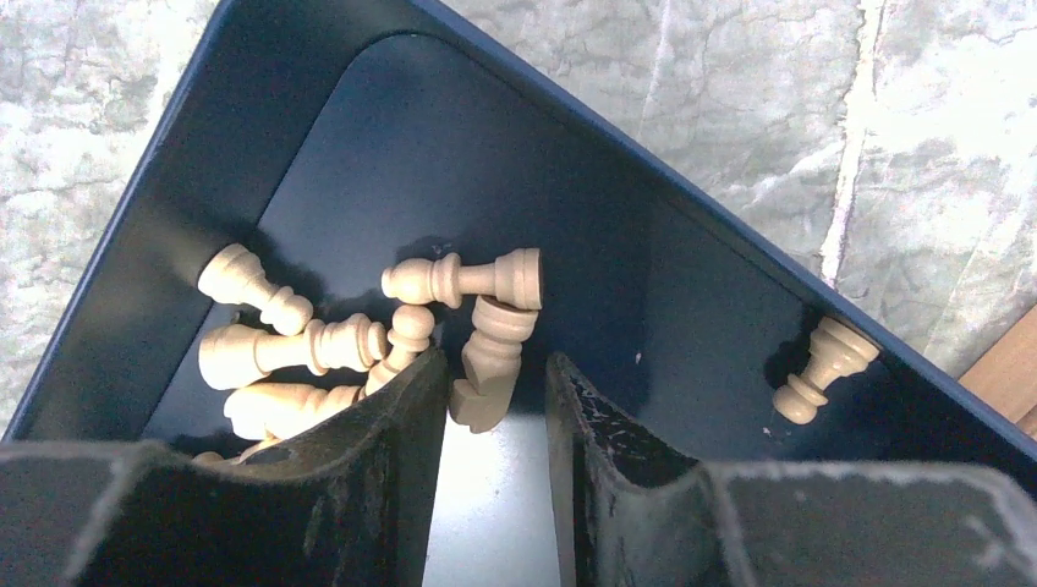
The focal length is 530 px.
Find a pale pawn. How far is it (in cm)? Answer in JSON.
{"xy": [231, 280], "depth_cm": 13.8}
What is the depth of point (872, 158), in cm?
13.5
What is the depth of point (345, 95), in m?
0.139
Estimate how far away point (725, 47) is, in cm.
13.2
